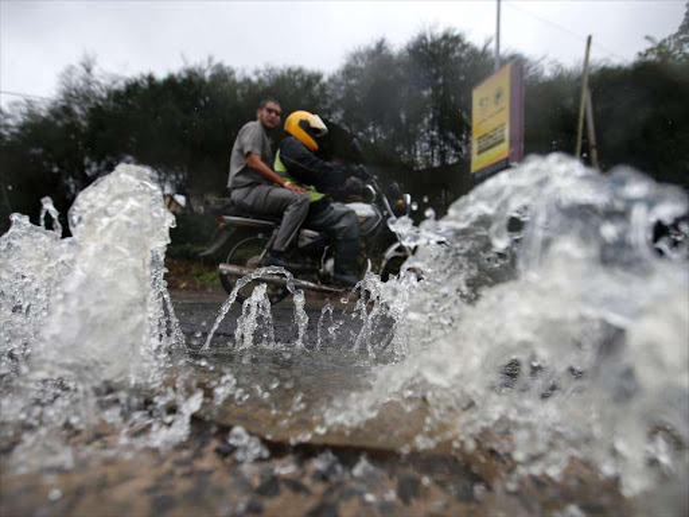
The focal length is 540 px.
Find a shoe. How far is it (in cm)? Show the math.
Pixel: (283, 261)
Edges: (265, 255), (304, 269)
Size in pixels = sqrt((304 - 265)^2 + (269 - 255)^2) = 41 px
True size: about 30.7 cm
Distance from the camera = focal length * true size / size in pixels = 540 * 30.7 / 41 = 404.3 cm
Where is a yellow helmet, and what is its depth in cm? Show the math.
Pixel: (306, 128)
Edges: (287, 117), (318, 136)
Size in pixels = sqrt((318 - 287)^2 + (136 - 117)^2) = 36 px
True size: about 27.6 cm
Distance from the camera = focal length * true size / size in pixels = 540 * 27.6 / 36 = 414.0 cm
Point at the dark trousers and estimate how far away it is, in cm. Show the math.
Pixel: (275, 208)
Edges: (233, 189), (300, 224)
Size in pixels = sqrt((300 - 233)^2 + (224 - 189)^2) = 76 px
True size: about 55.1 cm
Distance from the camera = focal length * true size / size in pixels = 540 * 55.1 / 76 = 391.5 cm
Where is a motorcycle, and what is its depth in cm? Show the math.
Pixel: (306, 247)
Edges: (203, 257), (408, 212)
Size in pixels = sqrt((408 - 203)^2 + (257 - 212)^2) = 210 px
True size: about 162.0 cm
Distance from the camera = focal length * true size / size in pixels = 540 * 162.0 / 210 = 416.6 cm
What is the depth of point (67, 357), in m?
1.606
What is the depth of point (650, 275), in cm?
134.8
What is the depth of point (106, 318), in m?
1.741
